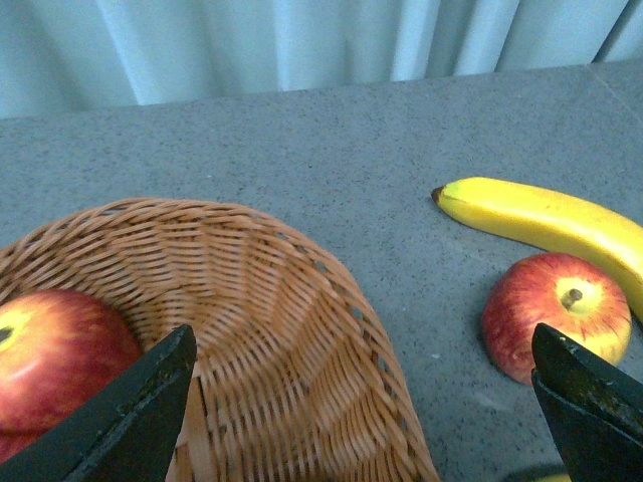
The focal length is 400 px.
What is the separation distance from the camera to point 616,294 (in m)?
0.207

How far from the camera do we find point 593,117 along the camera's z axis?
1.287 feet

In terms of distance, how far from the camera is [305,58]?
388 millimetres

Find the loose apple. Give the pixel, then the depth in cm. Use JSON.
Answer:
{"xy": [558, 316], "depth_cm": 19.8}

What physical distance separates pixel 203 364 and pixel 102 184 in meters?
0.190

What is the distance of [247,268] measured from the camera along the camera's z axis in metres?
0.233

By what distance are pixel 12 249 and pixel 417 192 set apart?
0.898ft

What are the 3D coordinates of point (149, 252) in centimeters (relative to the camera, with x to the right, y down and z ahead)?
(-10.2, 0.3, 23.6)

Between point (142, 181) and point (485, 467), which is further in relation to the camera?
point (142, 181)

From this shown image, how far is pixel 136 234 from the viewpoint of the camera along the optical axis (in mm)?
229

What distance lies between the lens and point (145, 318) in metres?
0.248

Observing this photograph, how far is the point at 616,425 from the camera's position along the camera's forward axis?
7.4 cm

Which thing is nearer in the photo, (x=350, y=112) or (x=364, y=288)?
(x=364, y=288)

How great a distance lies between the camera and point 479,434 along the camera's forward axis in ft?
0.726

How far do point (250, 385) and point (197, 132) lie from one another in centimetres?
24.4

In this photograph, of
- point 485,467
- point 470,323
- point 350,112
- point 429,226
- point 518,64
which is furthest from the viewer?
point 518,64

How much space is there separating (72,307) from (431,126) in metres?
0.328

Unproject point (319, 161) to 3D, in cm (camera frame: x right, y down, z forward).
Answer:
(-0.1, -7.4, 34.6)
